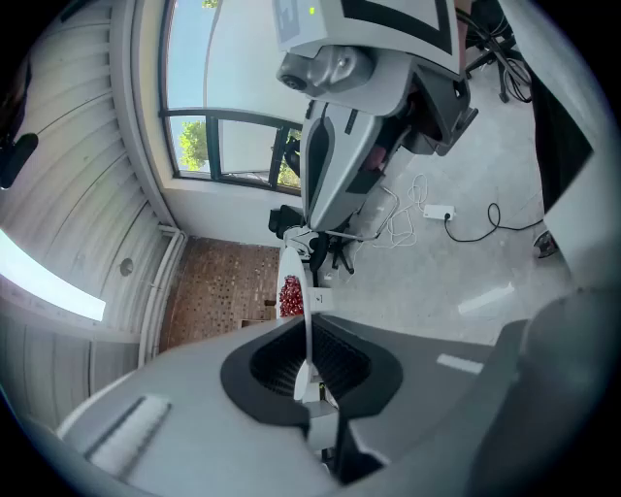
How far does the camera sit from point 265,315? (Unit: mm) roughly 2091 mm
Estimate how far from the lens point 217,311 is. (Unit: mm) roughly 1897 mm
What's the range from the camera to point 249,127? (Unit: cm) roughly 132.6 cm
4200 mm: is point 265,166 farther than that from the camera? no
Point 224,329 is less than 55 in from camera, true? no
